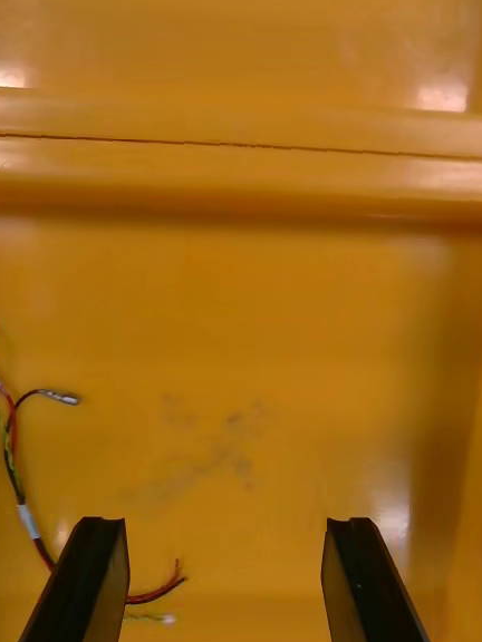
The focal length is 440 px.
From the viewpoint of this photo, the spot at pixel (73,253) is 217 mm away.
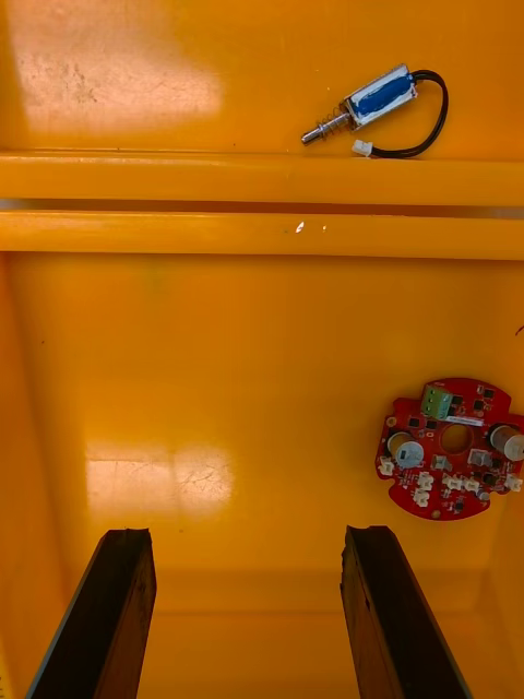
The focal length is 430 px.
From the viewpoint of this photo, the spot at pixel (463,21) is 190 mm away.
